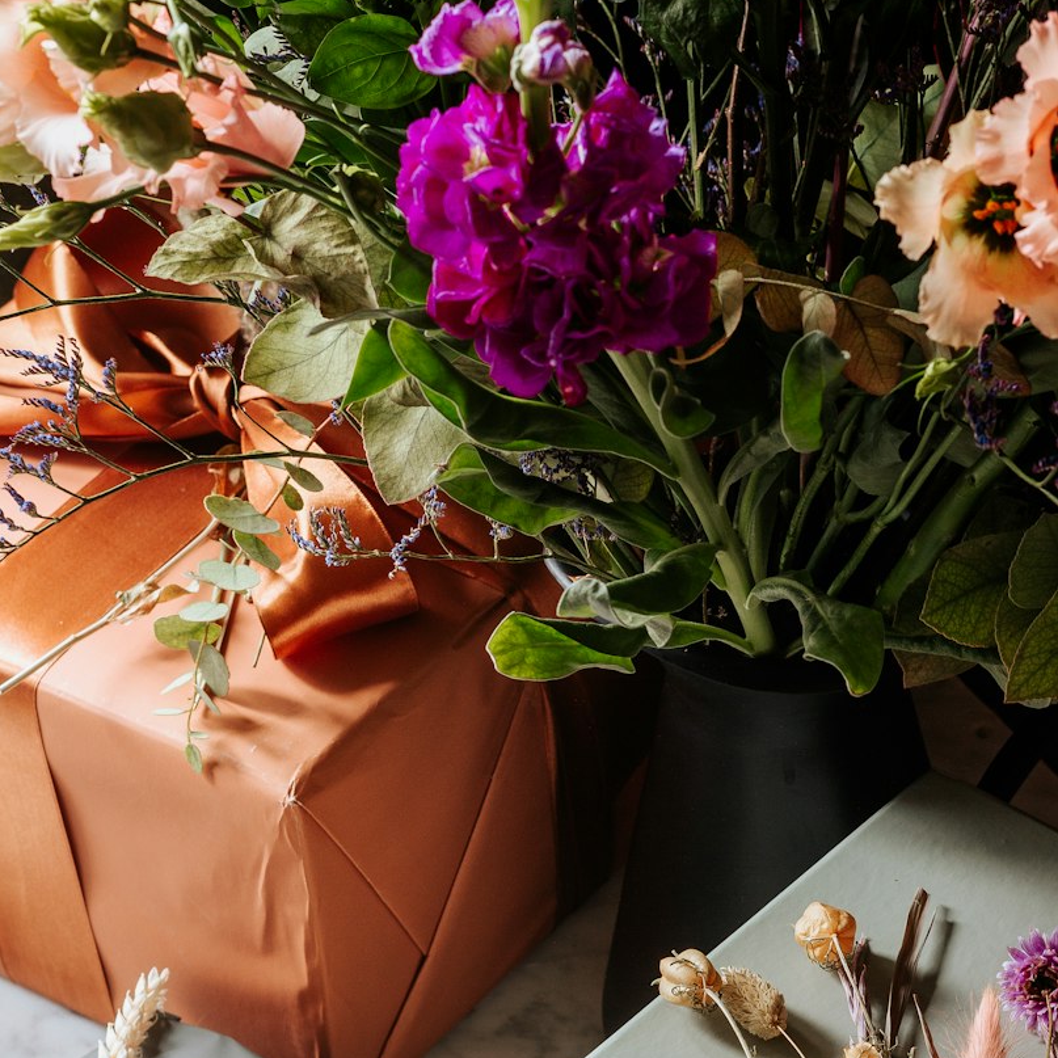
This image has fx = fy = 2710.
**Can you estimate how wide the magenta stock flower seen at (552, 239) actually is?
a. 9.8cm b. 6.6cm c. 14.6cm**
a

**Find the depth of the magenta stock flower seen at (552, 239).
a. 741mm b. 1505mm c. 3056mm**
a

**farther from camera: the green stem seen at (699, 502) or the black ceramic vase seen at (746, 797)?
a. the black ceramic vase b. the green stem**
a

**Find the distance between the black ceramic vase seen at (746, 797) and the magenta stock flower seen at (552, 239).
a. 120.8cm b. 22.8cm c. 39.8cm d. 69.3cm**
c

